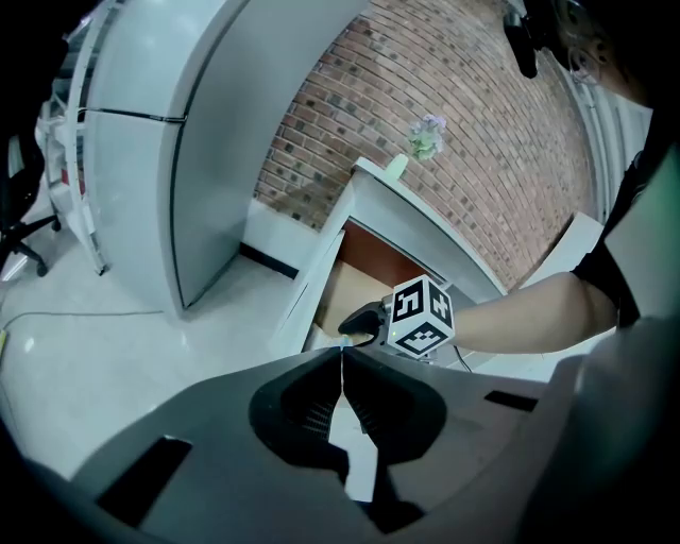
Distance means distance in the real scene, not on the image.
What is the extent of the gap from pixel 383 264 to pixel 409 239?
11.0cm

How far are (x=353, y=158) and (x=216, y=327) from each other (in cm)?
105.2

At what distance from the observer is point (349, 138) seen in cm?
65.7

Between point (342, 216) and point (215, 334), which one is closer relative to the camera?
point (342, 216)

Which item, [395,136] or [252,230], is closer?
[395,136]

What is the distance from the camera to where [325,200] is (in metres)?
0.843

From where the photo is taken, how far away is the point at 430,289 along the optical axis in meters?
0.198

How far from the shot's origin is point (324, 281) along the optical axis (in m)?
0.277

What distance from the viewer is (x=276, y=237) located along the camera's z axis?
968mm

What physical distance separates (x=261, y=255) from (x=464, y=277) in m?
1.093

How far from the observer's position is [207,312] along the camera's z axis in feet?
2.079

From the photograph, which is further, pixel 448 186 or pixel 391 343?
pixel 448 186

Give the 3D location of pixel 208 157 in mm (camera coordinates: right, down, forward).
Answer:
(-379, -320, 324)

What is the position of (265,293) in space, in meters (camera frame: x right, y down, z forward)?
(-0.460, 0.144, 0.904)

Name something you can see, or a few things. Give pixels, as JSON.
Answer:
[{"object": "grey fridge", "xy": [138, 158]}, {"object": "brick wall", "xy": [446, 74]}]

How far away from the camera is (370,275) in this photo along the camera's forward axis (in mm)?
467

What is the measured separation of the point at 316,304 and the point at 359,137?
81.4 centimetres

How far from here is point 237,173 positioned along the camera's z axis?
20.73 inches
